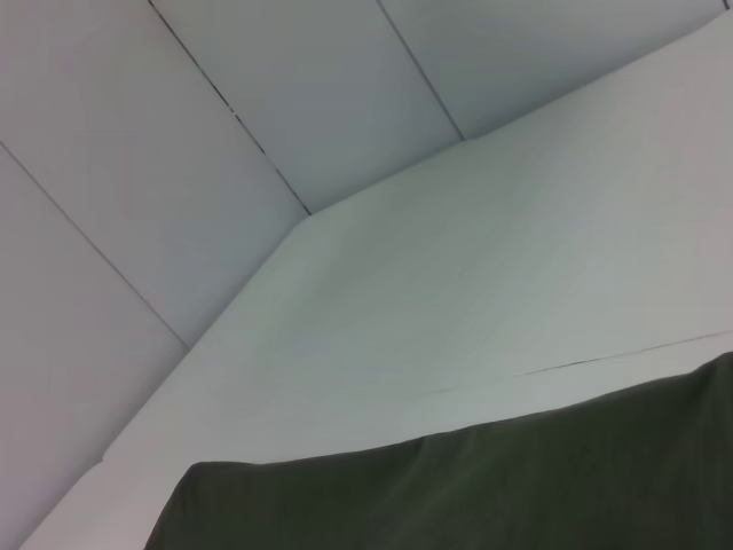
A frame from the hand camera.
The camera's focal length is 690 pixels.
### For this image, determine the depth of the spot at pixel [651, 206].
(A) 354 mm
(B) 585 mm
B

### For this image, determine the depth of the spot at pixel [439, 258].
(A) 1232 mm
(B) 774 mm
B

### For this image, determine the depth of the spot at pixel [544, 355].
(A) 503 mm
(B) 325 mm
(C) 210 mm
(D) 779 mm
A

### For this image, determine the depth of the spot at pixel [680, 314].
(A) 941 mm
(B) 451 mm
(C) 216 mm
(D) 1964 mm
B

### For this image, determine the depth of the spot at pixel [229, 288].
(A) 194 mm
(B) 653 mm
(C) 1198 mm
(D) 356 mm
C

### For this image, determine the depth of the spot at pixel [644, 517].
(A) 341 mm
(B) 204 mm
A

